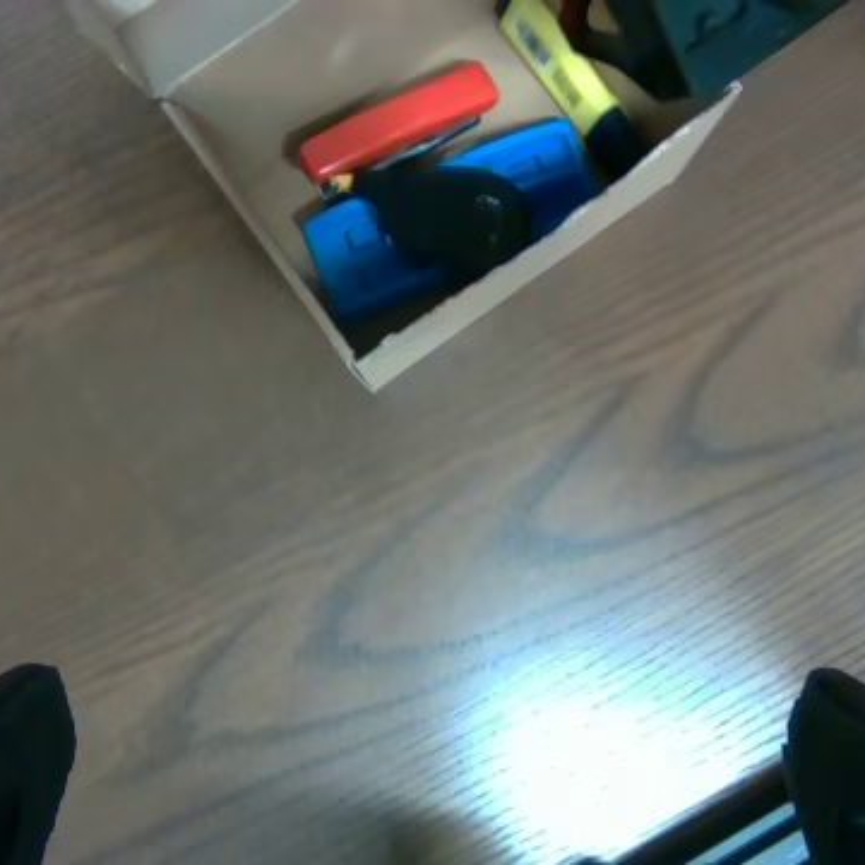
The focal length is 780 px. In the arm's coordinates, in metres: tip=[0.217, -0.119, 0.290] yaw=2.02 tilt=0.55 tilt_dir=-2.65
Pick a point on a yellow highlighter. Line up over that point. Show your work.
Yellow highlighter: at (604, 118)
Where the gripper would land: (432, 555)
Error right in the image ~ 0.084 m
Error up in the image ~ 0.216 m
Image right, in the arm's axes = (cos(yaw), sin(yaw)) = (cos(2.02), sin(2.02)) = (-0.434, 0.901)
Image up, in the arm's axes = (-sin(yaw), cos(yaw)) = (-0.901, -0.434)
Move = error right * image right + error up * image up = 0.084 * (-0.434, 0.901) + 0.216 * (-0.901, -0.434) = (-0.231, -0.018) m
Target = tip + move = (0.217, -0.119) + (-0.231, -0.018) = (-0.014, -0.137) m
Length of the move = sqrt((-0.231)**2 + (-0.018)**2) = 0.232 m
Lined up before moving (within 0.02 m)? 0.232 >= 0.02, so no
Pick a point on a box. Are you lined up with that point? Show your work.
Box: at (258, 68)
Where the gripper would land: (432, 555)
Error right in the image ~ -0.077 m
Error up in the image ~ 0.216 m
Image right, in the arm's axes = (cos(yaw), sin(yaw)) = (cos(2.02), sin(2.02)) = (-0.434, 0.901)
Image up, in the arm's axes = (-sin(yaw), cos(yaw)) = (-0.901, -0.434)
Move = error right * image right + error up * image up = -0.077 * (-0.434, 0.901) + 0.216 * (-0.901, -0.434) = (-0.161, -0.163) m
Target = tip + move = (0.217, -0.119) + (-0.161, -0.163) = (0.056, -0.282) m
Length of the move = sqrt((-0.161)**2 + (-0.163)**2) = 0.229 m
Lined up (within 0.02 m)? 0.229 >= 0.02, so no
